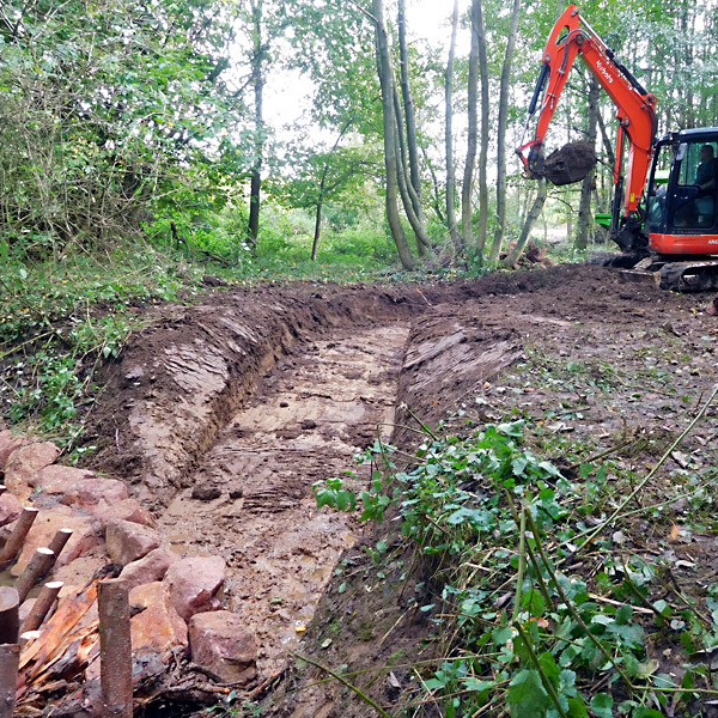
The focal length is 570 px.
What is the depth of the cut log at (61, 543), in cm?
324.0
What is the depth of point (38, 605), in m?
2.803
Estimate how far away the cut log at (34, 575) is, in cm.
309.8
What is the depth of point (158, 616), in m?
2.764
